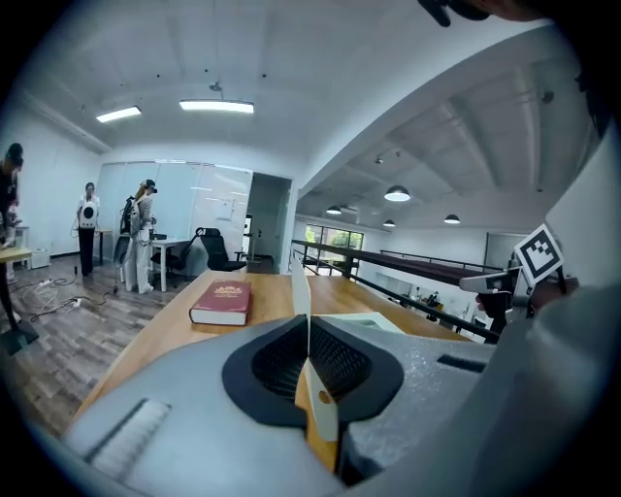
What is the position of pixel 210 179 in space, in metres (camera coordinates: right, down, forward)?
(-1.988, -1.362, 2.528)

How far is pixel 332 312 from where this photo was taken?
0.556m

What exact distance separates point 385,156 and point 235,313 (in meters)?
4.372

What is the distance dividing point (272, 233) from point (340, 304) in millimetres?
5341

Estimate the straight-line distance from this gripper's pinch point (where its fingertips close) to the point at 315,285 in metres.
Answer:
0.781

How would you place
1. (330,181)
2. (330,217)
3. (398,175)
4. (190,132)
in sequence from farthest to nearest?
(330,217), (330,181), (398,175), (190,132)

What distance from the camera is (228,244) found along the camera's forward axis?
9.085 ft

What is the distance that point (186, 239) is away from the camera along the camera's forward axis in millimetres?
2447

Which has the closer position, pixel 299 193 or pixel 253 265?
pixel 299 193

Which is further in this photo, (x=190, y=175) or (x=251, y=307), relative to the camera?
(x=190, y=175)

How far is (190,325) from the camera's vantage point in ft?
1.084

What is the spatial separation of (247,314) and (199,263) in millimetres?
2908

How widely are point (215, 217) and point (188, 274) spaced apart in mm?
1298

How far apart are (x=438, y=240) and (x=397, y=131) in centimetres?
476.3

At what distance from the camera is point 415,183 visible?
4.041 metres

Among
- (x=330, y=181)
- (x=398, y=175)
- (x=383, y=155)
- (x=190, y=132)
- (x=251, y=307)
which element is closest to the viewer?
(x=251, y=307)

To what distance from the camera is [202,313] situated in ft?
1.140

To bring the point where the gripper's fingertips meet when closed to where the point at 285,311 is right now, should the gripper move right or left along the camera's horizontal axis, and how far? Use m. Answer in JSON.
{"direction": "left", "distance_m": 0.090}

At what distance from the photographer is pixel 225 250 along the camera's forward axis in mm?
2648

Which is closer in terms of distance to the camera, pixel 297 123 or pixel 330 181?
pixel 297 123

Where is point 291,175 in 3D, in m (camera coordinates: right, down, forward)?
(-0.345, -1.555, 3.043)

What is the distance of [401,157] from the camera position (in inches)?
120.63

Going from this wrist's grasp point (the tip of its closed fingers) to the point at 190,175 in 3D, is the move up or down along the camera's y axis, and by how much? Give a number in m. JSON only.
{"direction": "up", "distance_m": 1.500}

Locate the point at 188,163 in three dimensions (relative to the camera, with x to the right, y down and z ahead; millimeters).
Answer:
(-2472, -1713, 2319)

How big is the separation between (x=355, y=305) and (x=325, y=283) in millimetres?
307

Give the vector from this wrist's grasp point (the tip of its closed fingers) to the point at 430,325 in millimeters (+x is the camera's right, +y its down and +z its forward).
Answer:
(488, 270, 332)

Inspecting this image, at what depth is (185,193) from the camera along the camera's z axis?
2.370m
